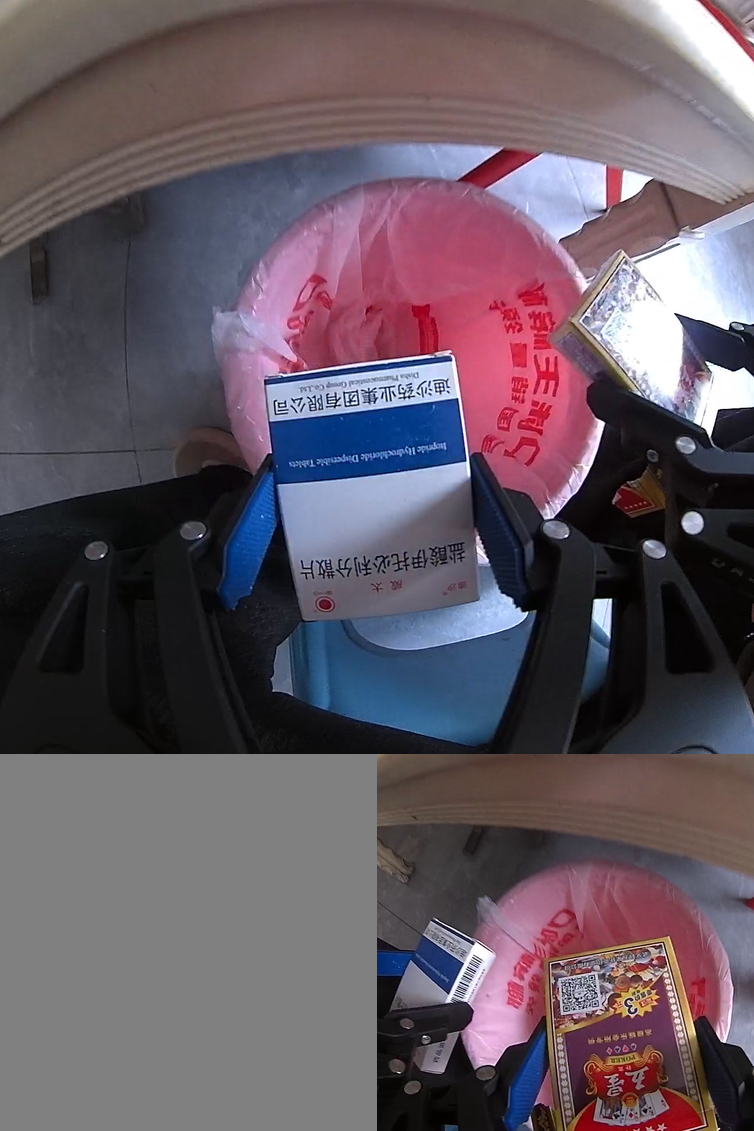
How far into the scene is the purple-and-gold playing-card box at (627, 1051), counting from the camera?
9.2 centimeters
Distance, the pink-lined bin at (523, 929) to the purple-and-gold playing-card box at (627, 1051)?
22.9 centimeters
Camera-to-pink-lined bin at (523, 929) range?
30.3 centimeters
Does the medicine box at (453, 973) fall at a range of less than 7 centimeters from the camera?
No
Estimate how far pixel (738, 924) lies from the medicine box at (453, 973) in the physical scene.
48.9 centimeters
